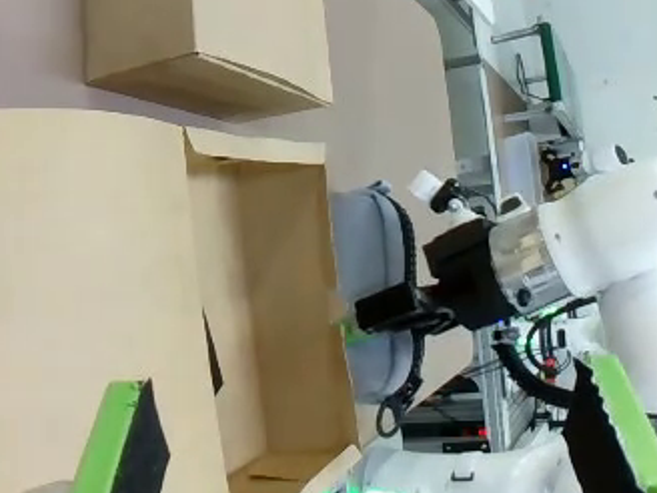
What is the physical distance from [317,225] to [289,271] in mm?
44

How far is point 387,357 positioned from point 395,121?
1.261 ft

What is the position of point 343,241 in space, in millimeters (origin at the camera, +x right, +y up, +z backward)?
(14, 5, -682)

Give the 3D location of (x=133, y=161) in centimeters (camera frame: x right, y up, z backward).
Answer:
(-9.3, 4.0, -33.4)

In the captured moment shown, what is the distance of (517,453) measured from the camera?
1018 mm

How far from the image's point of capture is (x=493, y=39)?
2000 mm

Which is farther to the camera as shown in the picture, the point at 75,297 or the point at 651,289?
the point at 651,289

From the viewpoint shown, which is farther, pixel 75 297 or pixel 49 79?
pixel 49 79

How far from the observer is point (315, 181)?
551 mm

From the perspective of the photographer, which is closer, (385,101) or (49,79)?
(49,79)

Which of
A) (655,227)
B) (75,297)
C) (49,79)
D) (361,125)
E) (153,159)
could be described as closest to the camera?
(75,297)

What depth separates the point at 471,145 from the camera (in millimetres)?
2281

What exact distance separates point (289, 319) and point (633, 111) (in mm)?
3235

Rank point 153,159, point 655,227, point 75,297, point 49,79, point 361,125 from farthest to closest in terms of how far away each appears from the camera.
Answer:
1. point 361,125
2. point 655,227
3. point 49,79
4. point 153,159
5. point 75,297

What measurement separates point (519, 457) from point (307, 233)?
0.62 metres

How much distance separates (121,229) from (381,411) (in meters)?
0.55

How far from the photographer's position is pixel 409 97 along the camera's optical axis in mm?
1006

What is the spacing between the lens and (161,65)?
406 millimetres

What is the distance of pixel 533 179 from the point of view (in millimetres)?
2078

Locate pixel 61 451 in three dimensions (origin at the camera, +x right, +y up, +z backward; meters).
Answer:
(-0.107, -0.084, -0.272)

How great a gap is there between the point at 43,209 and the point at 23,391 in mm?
74

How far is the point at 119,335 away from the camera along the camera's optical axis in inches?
12.39

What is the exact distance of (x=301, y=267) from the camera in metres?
0.57
